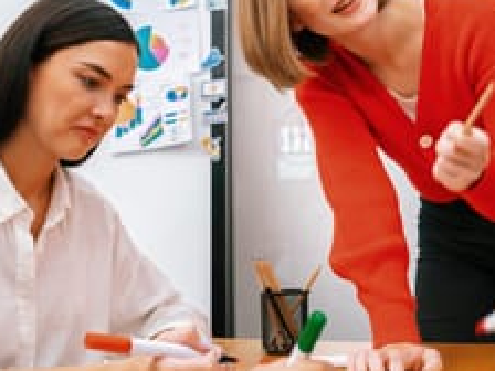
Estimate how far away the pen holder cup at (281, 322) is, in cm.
139.6
